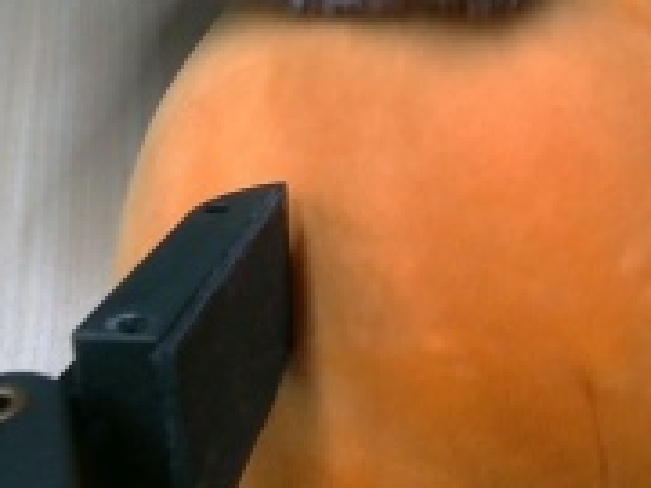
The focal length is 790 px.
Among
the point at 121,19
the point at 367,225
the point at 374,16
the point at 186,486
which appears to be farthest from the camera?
the point at 121,19

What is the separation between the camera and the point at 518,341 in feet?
0.28

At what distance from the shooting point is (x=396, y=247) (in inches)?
3.52

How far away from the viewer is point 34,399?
0.217 ft

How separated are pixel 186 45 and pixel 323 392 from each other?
0.17 meters

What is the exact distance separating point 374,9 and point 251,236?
47 millimetres

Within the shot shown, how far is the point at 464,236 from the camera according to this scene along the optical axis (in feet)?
0.29

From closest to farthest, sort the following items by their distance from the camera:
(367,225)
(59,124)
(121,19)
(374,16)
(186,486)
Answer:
1. (186,486)
2. (367,225)
3. (374,16)
4. (59,124)
5. (121,19)

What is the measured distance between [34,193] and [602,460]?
166mm

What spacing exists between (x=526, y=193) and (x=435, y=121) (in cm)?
1.4

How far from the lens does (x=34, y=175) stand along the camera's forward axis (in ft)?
0.70

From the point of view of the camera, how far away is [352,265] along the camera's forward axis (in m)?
0.09

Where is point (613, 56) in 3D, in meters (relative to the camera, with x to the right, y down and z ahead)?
(0.034, -0.022, 0.087)

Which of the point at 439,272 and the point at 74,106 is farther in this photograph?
the point at 74,106

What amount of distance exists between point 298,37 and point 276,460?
5.2cm

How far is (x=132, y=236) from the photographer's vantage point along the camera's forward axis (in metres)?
0.11

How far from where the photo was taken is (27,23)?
9.75 inches

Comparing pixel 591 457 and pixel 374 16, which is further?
pixel 374 16

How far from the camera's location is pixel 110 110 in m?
0.23

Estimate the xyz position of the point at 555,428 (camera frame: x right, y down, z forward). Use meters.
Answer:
(0.025, 0.020, 0.084)

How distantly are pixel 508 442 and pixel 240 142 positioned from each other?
4.9 cm

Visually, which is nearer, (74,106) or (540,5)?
(540,5)

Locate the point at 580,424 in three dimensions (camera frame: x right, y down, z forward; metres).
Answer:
(0.028, 0.020, 0.084)
